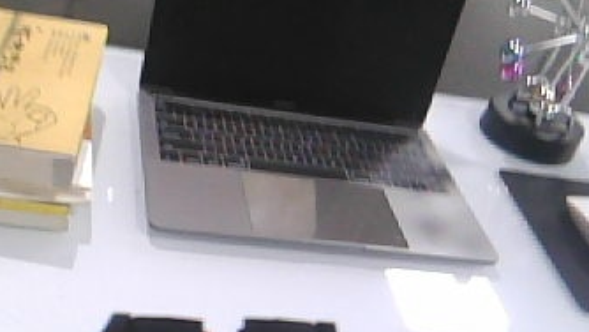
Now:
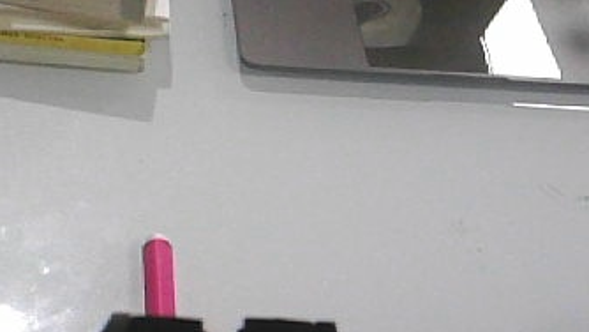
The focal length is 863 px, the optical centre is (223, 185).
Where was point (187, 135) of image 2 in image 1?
[102, 280]
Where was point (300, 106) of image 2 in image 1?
[197, 262]
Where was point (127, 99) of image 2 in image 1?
[52, 251]
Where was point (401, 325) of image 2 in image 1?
out of view
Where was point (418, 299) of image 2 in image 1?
out of view
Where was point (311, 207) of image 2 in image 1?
out of view
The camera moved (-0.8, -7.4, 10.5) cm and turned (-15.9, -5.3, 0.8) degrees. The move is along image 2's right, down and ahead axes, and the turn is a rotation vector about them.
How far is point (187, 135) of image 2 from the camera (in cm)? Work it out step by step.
Same point in image 1: (102, 280)
Lens distortion: small
Without the rotation = (102, 280) rotated by (15.9, 5.3, -0.8) degrees = (182, 40)
Disparity in y = 40 − 135 = -95 px
Pixels from centre = 40 − 185 = -145 px
Depth = (focal length × move down − pixels from centre × move ahead) ÷ disparity = (863 × (-7.4) − (-145) × 10.5) ÷ (-95) = (-6386.2 − (-1522.5)) ÷ (-95) = -4863.7 ÷ (-95) = 51.2 cm
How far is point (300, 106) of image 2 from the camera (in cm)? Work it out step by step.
Same point in image 1: (197, 262)
Lens distortion: small
Without the rotation = (197, 262) rotated by (15.9, 5.3, -0.8) degrees = (277, 20)
Disparity in y = 20 − 106 = -86 px
Pixels from centre = 20 − 185 = -165 px
Depth = (focal length × move down − pixels from centre × move ahead) ÷ disparity = (863 × (-7.4) − (-165) × 10.5) ÷ (-86) = (-6386.2 − (-1732.5)) ÷ (-86) = -4653.7 ÷ (-86) = 54.1 cm
